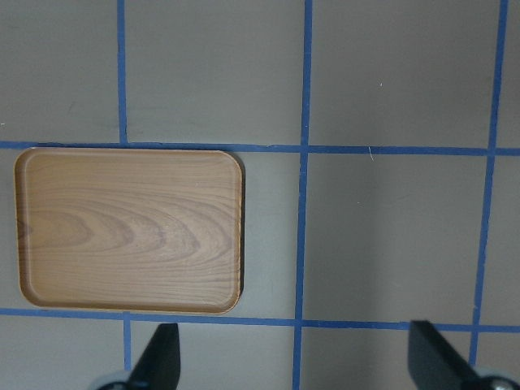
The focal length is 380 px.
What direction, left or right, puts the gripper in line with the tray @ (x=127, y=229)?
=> left
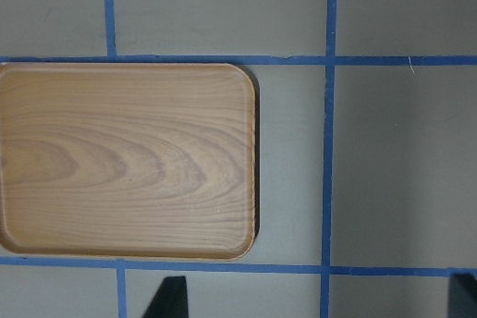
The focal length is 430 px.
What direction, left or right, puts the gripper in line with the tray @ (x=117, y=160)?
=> left
